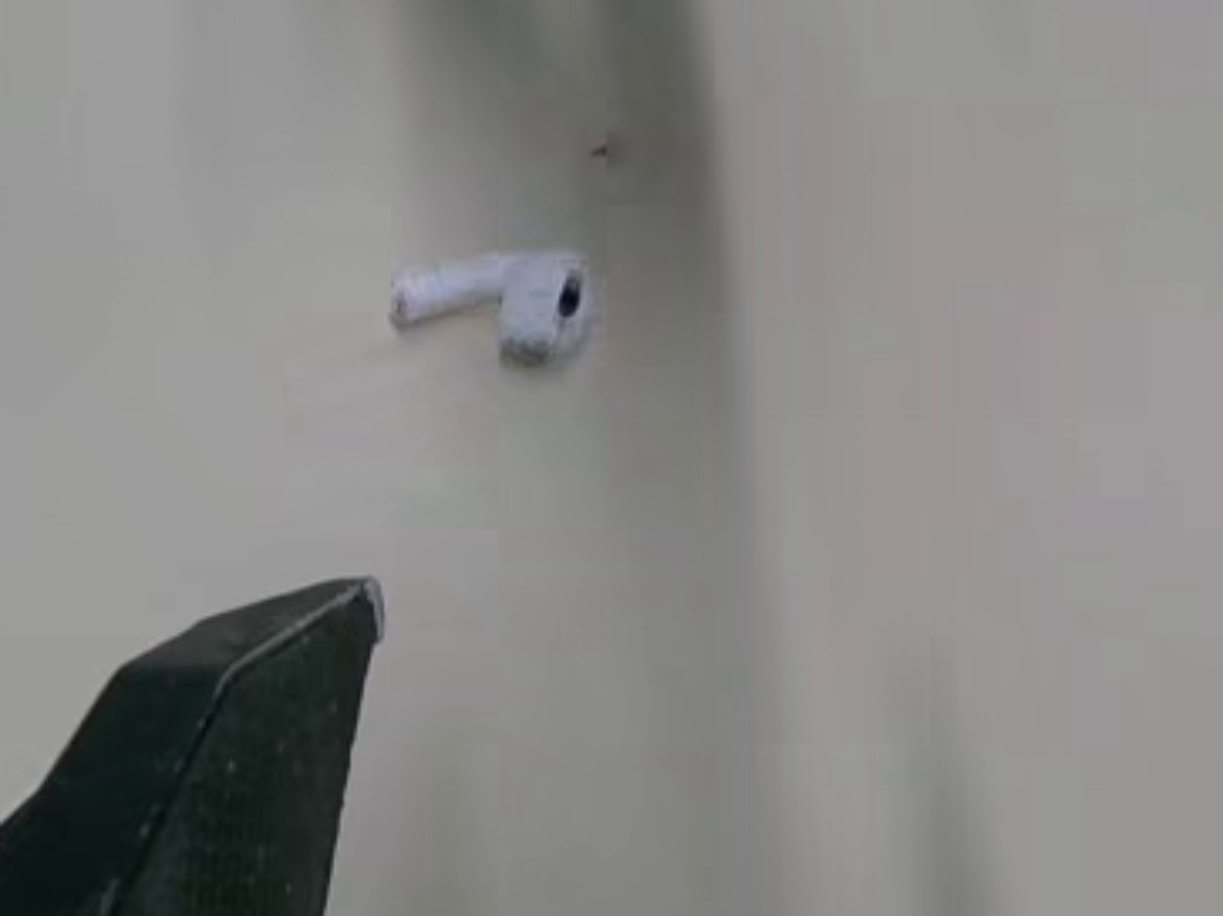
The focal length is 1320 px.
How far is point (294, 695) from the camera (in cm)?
8.5
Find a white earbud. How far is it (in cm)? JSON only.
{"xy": [537, 291], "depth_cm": 20.9}
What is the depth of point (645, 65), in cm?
22.6
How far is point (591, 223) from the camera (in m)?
0.217
